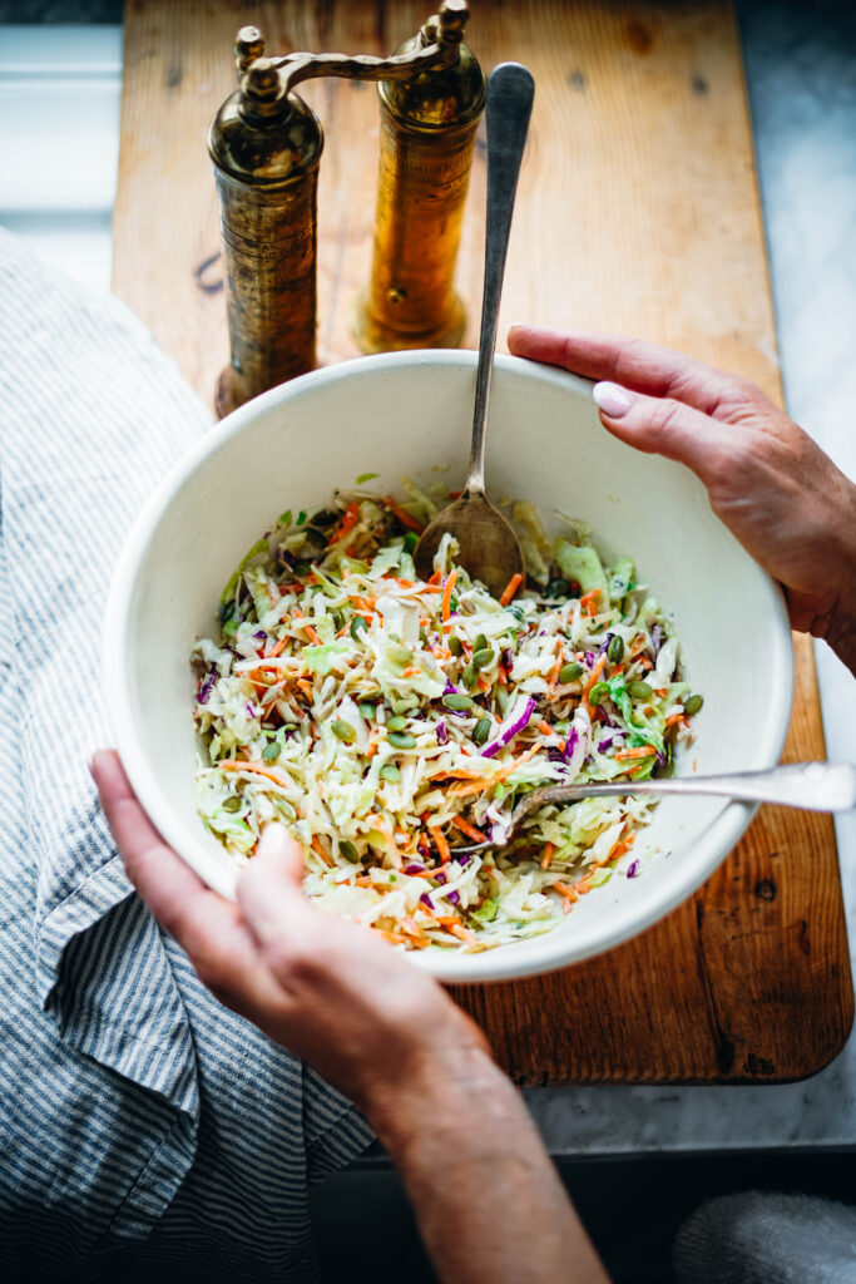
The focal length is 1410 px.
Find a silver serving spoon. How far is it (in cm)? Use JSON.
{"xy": [475, 505], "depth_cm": 66.0}
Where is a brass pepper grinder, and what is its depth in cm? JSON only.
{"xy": [266, 223], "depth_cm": 61.2}
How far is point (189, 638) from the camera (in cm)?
63.7
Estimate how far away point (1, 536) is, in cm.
71.4
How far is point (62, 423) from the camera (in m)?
0.720
